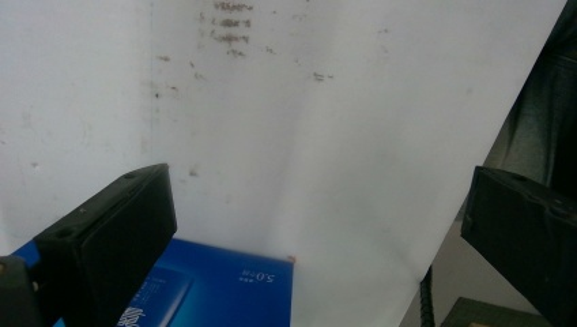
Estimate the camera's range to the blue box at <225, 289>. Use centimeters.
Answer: 26.6cm
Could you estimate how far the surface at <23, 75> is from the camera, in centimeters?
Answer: 24.8cm
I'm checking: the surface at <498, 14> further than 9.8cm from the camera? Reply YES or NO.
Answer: YES
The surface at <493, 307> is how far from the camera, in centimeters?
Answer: 117.5cm
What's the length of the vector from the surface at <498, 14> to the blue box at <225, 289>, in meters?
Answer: 0.311m
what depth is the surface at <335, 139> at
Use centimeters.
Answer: 25.7cm
